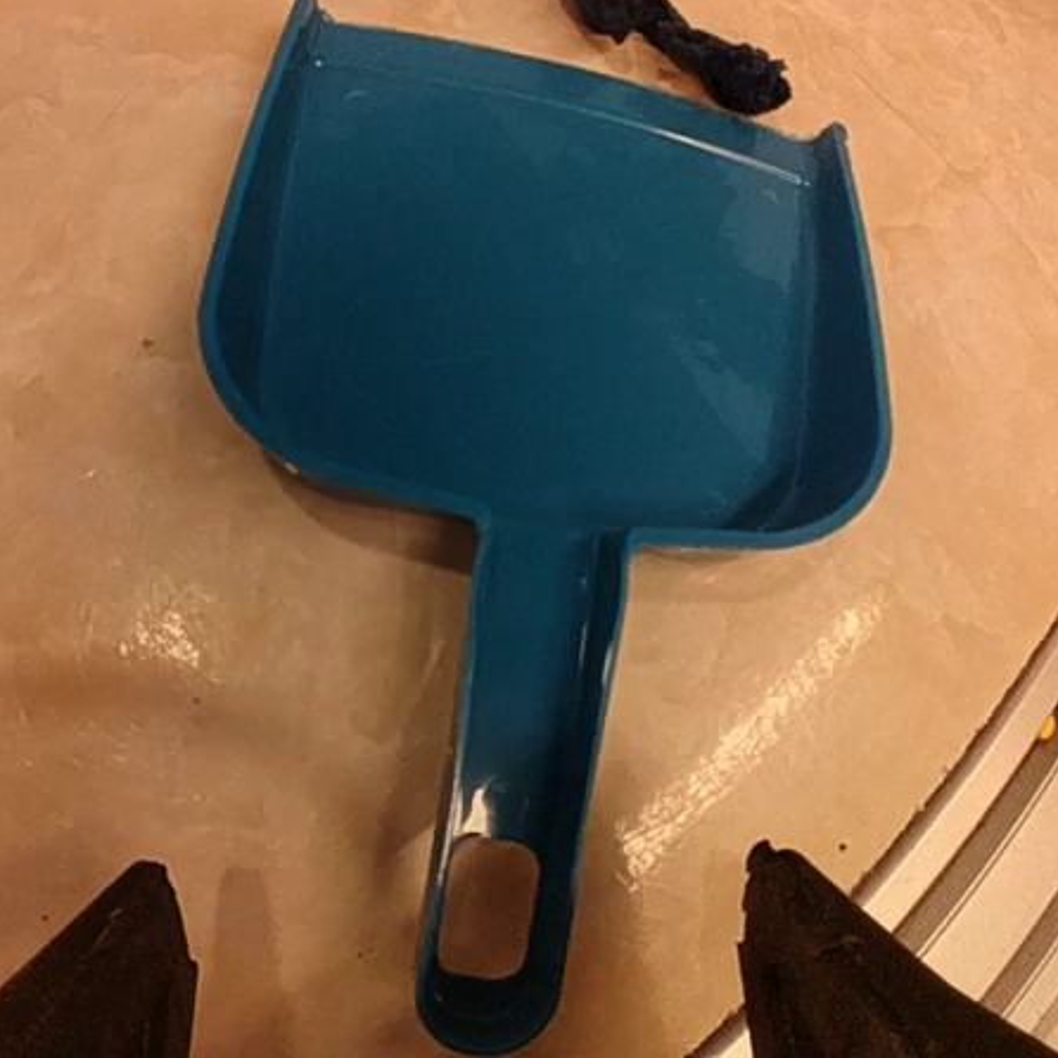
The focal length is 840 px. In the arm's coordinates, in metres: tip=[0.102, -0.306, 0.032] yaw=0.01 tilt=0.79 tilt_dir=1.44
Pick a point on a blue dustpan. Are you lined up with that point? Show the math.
Blue dustpan: pixel (551, 304)
Spot straight below the gripper: (449, 886)
Offset right in the image ≈ 0.021 m
Offset up in the image ≈ 0.098 m
Image right, in the arm's axes = (cos(yaw), sin(yaw)) = (cos(0.01), sin(0.01)) = (1.000, 0.010)
Image up, in the arm's axes = (-sin(yaw), cos(yaw)) = (-0.010, 1.000)
Move = offset right · image right + offset up · image up = 0.021 · (1.000, 0.010) + 0.098 · (-0.010, 1.000) = (0.020, 0.098) m
Target = tip + move = (0.102, -0.306) + (0.020, 0.098) = (0.122, -0.208) m
Length of the move = √(0.020² + 0.098²) = 0.100 m
Lined up (within 0.02 m)? 0.100 ≥ 0.02, so no
